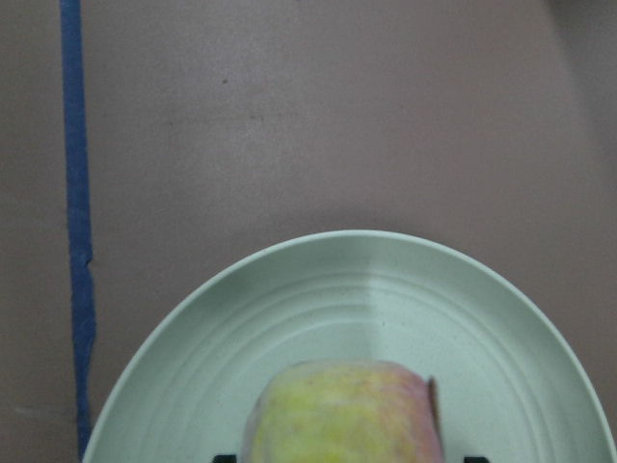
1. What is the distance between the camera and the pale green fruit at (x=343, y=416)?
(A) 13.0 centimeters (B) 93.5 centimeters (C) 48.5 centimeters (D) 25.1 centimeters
A
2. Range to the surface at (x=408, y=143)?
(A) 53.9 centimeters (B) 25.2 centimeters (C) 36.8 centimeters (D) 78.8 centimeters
B
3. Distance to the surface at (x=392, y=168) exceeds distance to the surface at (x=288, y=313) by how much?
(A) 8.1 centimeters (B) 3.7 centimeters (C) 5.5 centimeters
B
